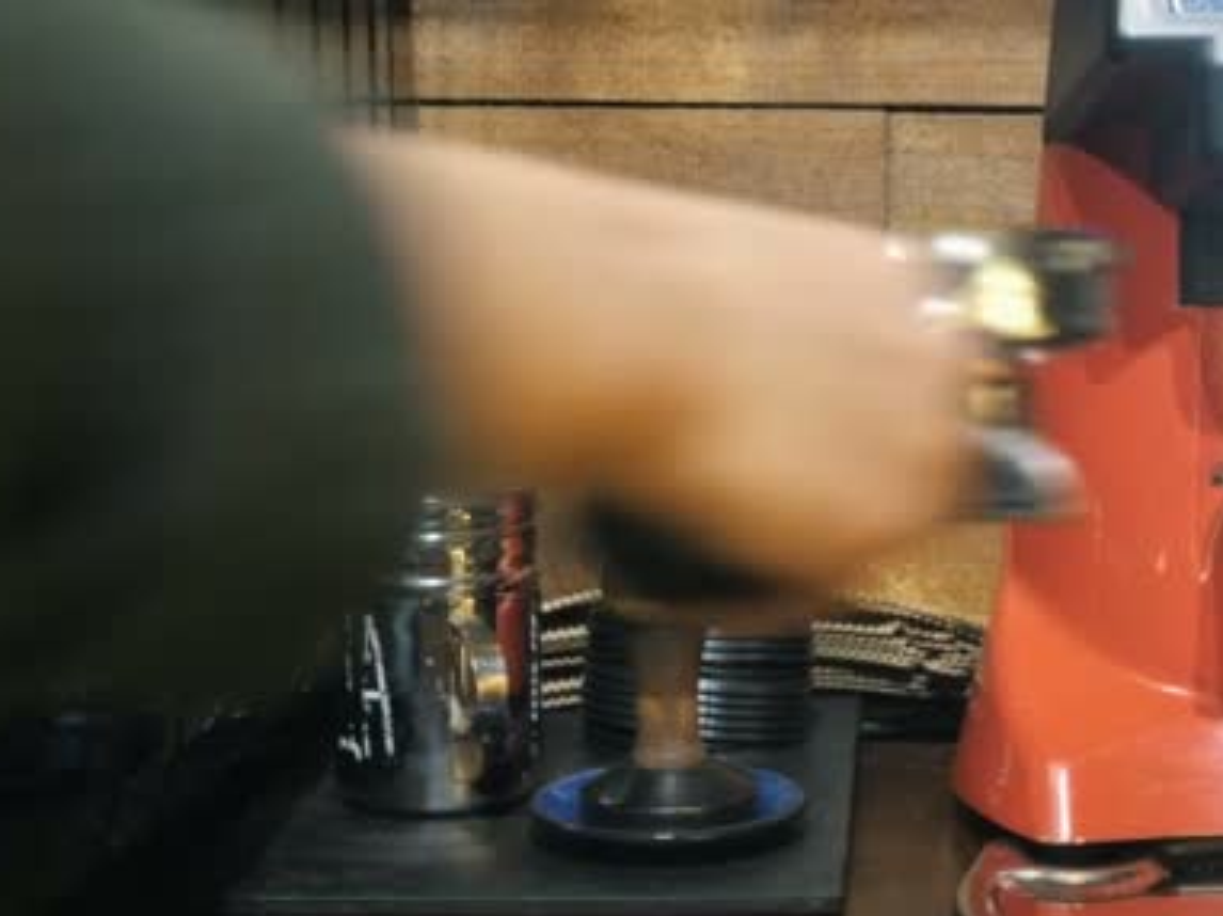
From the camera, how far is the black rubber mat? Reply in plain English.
Looks like 105.0 cm.
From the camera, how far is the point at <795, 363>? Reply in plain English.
Looks like 64.0 cm.
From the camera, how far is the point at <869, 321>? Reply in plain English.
Looks like 64.9 cm.
